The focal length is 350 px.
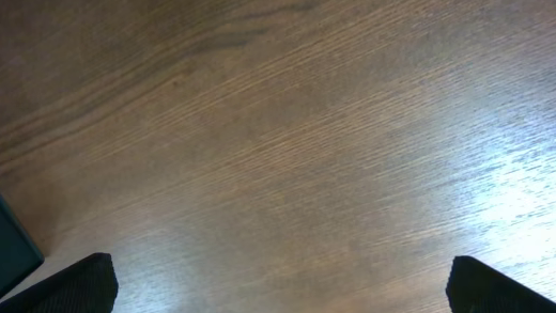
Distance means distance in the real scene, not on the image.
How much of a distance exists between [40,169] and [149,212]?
0.332 ft

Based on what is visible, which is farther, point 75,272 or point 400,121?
point 400,121

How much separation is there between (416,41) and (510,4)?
0.058m

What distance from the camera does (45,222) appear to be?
0.317m

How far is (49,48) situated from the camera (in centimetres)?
25.8

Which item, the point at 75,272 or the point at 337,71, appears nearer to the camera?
the point at 75,272

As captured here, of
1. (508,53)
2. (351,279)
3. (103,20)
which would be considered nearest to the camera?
(508,53)

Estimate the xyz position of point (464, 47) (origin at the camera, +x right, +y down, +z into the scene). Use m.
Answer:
(0.120, -0.070, 0.219)

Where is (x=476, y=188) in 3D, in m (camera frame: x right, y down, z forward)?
(0.144, 0.023, 0.250)

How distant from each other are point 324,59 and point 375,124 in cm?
5.8

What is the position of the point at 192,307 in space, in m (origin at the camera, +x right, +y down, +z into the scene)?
(-0.079, 0.141, 0.328)

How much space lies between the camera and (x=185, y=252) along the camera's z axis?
0.307 m

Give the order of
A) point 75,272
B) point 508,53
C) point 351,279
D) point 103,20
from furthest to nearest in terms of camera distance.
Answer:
point 351,279 > point 103,20 > point 508,53 > point 75,272

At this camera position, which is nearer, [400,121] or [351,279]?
[400,121]

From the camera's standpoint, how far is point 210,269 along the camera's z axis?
309 mm

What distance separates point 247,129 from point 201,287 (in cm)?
15.8

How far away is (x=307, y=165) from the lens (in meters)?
0.262

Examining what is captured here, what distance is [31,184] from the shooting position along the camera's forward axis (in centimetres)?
30.5

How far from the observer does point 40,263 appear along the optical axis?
32.9 cm

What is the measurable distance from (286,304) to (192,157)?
15.5 centimetres

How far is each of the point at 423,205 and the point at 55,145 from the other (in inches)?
11.79

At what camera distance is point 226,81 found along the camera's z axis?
9.78 inches

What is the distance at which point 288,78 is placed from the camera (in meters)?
0.241
